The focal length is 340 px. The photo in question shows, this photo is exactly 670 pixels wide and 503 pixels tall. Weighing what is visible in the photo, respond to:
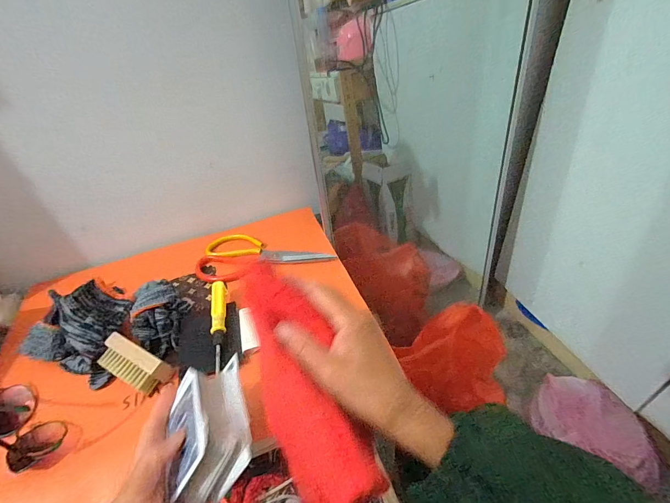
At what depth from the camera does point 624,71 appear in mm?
554

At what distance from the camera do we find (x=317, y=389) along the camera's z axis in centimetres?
23.8

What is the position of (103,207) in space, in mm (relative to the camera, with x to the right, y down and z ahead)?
(-388, -74, 564)

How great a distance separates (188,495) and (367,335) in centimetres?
17.7

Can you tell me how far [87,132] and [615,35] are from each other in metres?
0.86

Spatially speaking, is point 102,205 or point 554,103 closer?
point 102,205

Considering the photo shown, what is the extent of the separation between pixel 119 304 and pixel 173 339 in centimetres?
9.1

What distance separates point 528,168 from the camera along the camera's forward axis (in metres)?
0.80

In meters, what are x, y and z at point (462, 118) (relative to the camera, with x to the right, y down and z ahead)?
(0.351, -0.366, 0.925)

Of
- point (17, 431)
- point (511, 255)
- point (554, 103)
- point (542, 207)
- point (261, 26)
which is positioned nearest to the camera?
point (17, 431)

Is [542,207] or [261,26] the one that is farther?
[542,207]

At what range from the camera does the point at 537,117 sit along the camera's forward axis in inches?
28.77

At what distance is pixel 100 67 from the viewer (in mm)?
473

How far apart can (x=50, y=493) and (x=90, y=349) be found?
0.479ft

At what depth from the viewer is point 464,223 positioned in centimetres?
105.1

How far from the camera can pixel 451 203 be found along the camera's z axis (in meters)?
1.08

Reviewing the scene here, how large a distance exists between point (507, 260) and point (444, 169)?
1.122ft

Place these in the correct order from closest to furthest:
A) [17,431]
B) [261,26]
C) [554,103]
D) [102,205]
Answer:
1. [17,431]
2. [261,26]
3. [102,205]
4. [554,103]

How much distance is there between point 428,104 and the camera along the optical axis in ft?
3.48

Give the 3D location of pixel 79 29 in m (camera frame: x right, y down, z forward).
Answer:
(-0.338, -0.293, 0.445)

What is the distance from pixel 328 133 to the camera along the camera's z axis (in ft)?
5.72

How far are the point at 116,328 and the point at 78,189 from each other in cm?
25.9
